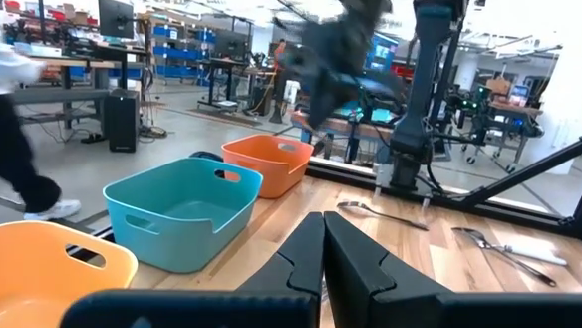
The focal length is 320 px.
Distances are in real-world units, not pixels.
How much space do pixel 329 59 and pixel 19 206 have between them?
8.102ft

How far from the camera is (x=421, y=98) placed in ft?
2.15

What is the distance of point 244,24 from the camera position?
17.610ft

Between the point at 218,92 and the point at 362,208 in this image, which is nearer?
the point at 362,208

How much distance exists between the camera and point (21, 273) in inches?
11.44

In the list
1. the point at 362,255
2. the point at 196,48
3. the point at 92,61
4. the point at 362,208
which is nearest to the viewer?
the point at 362,255

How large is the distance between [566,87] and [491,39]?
48.41 inches

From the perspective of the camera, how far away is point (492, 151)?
5002 millimetres

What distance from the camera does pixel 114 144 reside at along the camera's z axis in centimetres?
339.4

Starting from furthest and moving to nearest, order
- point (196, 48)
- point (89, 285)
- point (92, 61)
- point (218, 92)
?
1. point (218, 92)
2. point (196, 48)
3. point (92, 61)
4. point (89, 285)

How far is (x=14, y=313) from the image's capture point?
11.26 inches

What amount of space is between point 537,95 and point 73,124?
20.349 feet

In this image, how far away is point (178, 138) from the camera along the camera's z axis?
13.532ft

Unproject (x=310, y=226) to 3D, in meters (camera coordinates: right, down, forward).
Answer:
(0.006, 0.018, 0.091)

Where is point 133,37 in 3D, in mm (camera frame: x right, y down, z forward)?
(-2175, -1743, 4494)

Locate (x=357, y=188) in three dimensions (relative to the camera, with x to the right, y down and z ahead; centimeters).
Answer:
(15.4, 5.8, 74.7)

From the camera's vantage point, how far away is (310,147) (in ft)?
2.49

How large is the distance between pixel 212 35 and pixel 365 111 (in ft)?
14.37

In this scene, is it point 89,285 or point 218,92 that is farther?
point 218,92

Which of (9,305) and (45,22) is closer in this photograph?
(9,305)

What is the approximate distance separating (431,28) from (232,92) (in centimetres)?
575.4

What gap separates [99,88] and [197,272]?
4040 millimetres

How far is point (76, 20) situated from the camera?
393.4cm
